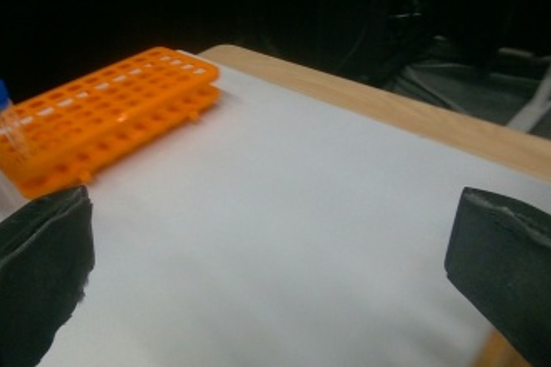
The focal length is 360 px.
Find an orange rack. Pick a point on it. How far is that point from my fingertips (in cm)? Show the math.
Where the fingertips would meet: pixel (260, 200), depth ≈ 11.2 cm
Orange rack: pixel (104, 105), depth ≈ 37.9 cm
Forward = object depth - fingertip depth = 37.9 - 11.2 = 26.7 cm
Right of the fingertips ≈ -14.2 cm
Down from the fingertips ≈ -8.4 cm
Straight-line distance = √(forward² + right² + down²) = √(26.7² + (-14.2)² + (-8.4)²) = 31.4 cm
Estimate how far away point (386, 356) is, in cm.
20.8
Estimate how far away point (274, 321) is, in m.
0.232
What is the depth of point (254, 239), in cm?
28.3
